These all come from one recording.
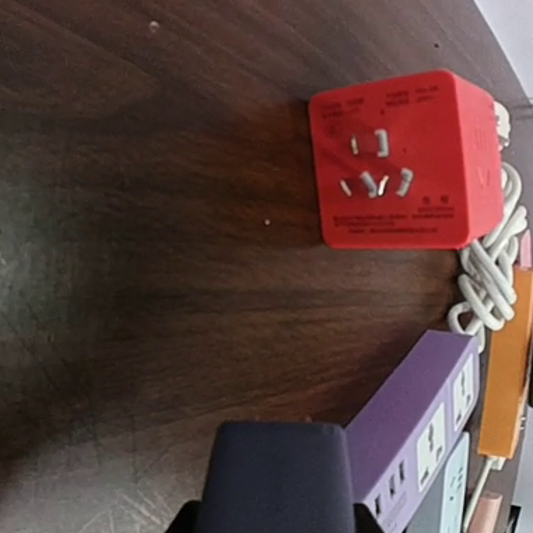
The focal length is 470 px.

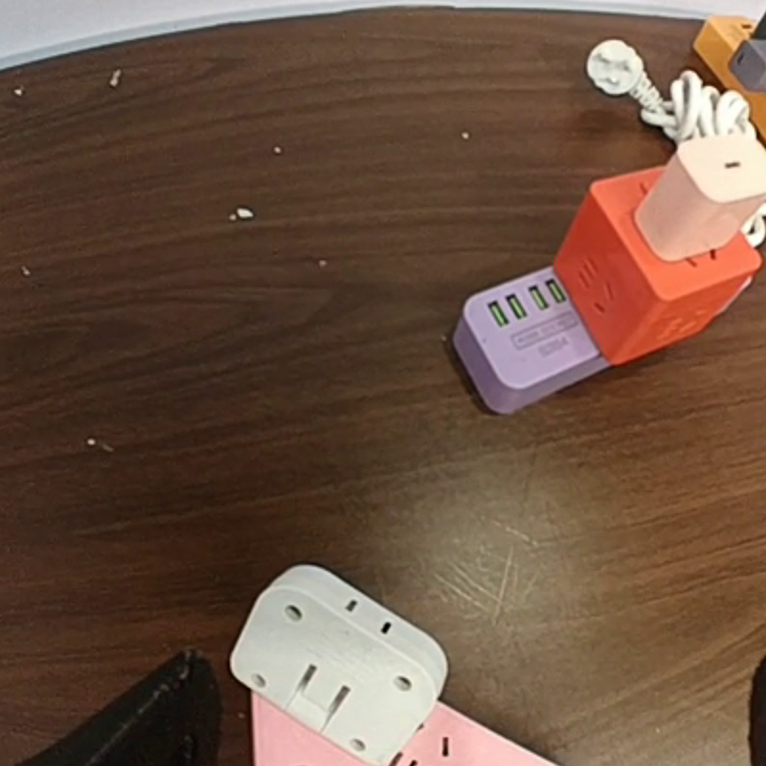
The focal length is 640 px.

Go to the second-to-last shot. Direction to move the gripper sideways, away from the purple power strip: left.
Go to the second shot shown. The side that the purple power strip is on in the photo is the right.
